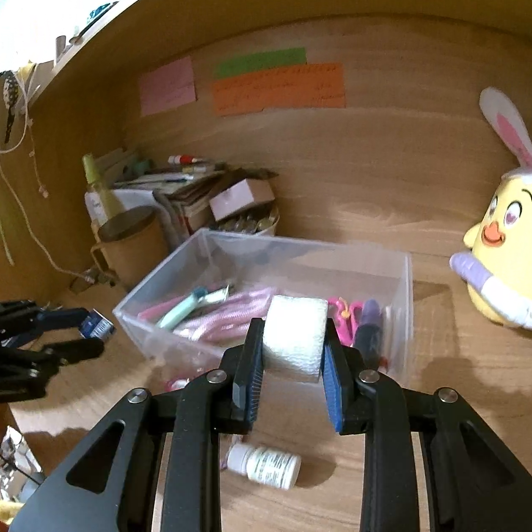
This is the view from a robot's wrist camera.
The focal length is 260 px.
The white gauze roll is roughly 2.4 centimeters across.
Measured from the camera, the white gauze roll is 10.2 centimeters away.
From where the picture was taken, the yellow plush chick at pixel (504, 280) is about 18.8 centimeters away.
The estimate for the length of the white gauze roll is 3.4 centimeters.
